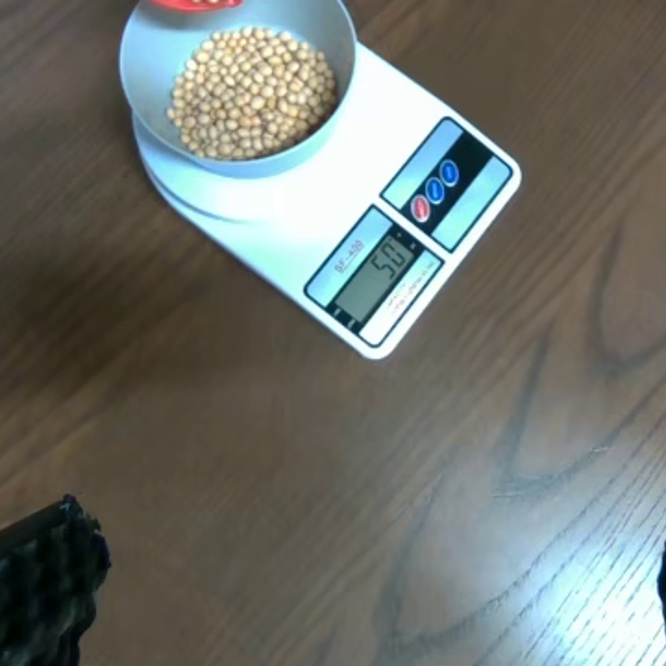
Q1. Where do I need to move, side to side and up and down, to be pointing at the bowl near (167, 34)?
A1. 0.119 metres to the left and 0.075 metres up should do it.

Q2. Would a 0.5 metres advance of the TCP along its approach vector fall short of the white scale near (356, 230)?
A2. Nope.

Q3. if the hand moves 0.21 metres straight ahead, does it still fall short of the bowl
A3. Yep.

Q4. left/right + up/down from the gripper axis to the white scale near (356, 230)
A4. In gripper coordinates, pointing the fingers straight at the white scale near (356, 230) calls for a shift of 0.018 metres to the left and 0.030 metres down.

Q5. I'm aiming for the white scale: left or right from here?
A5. It's left for the white scale.

